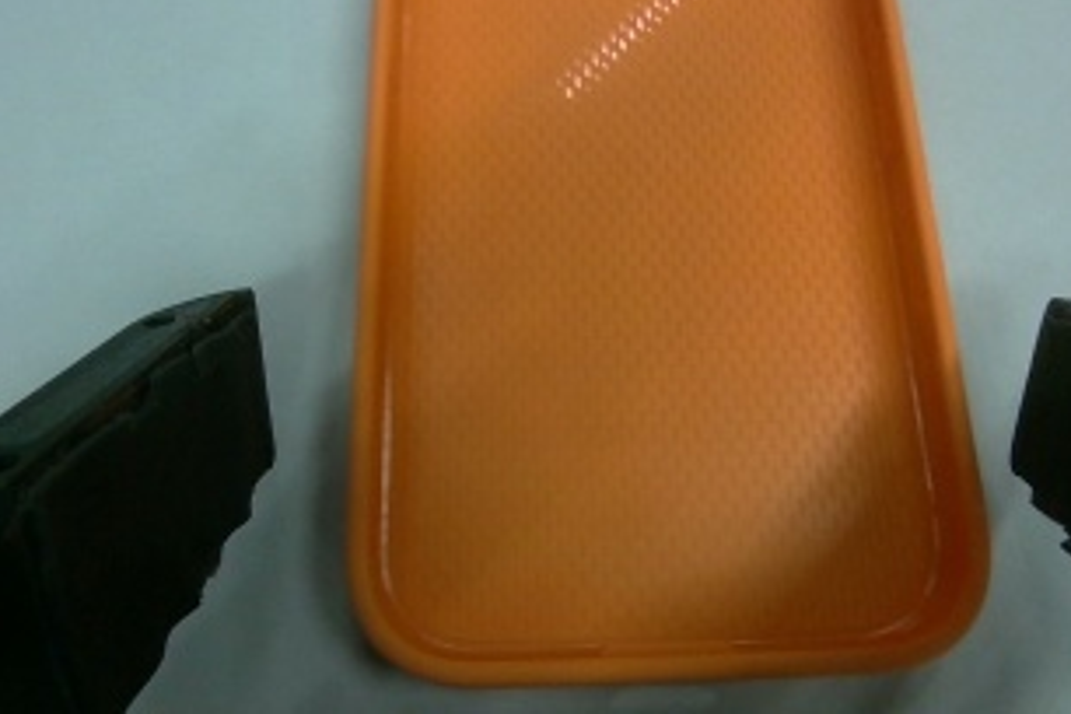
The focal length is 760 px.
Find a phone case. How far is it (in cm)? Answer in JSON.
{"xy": [666, 309], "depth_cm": 10.5}
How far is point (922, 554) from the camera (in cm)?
9.6
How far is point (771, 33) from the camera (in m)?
0.119
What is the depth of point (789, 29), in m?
0.119
